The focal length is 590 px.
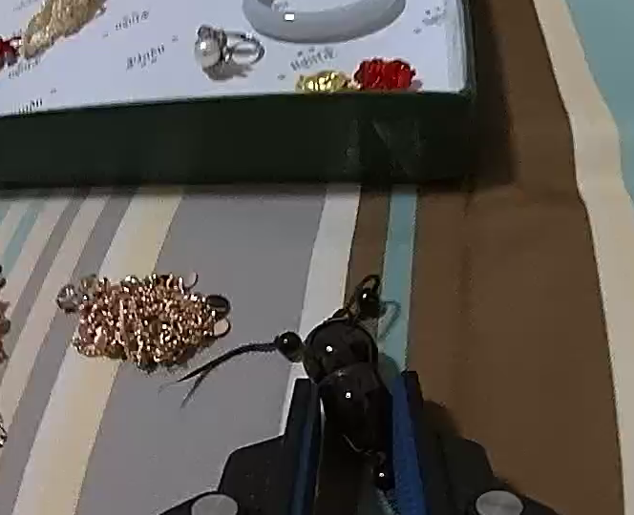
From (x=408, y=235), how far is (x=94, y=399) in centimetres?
9.6

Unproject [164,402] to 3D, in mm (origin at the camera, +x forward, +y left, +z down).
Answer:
(139, 38, 36)

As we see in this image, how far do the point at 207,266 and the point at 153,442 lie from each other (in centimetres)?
5.4

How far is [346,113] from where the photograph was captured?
0.153 metres

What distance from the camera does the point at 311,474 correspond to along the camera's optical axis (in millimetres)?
90

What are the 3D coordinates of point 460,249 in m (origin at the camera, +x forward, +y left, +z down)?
(0.156, -0.039, -0.002)

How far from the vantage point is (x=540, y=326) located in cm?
13.7

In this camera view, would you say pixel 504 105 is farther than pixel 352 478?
Yes

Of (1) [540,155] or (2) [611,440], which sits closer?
(2) [611,440]

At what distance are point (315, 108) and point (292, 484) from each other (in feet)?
0.333

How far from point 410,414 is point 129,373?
0.079m

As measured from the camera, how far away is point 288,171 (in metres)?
0.175

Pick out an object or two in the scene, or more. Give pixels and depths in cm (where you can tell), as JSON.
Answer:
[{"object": "pearl ring", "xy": [223, 49]}, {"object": "dark bead charm", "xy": [347, 372], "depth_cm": 12.1}, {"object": "green tray", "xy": [121, 157], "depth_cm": 17.9}]

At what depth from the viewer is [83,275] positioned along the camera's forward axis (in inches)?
6.65

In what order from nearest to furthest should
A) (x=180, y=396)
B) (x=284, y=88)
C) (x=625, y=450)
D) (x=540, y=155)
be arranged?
(x=625, y=450) < (x=180, y=396) < (x=540, y=155) < (x=284, y=88)

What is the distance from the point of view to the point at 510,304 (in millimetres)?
142

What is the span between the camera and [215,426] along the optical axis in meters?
0.134

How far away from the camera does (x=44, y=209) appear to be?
0.190 meters
